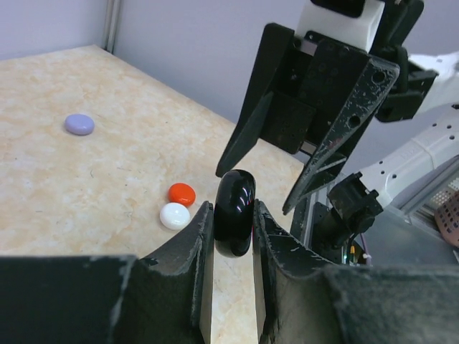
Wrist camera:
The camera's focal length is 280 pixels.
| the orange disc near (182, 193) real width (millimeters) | 49 |
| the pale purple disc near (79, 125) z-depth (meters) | 0.513 |
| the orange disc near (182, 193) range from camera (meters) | 0.490 |
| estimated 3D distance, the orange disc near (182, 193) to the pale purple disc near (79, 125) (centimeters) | 23.3 |
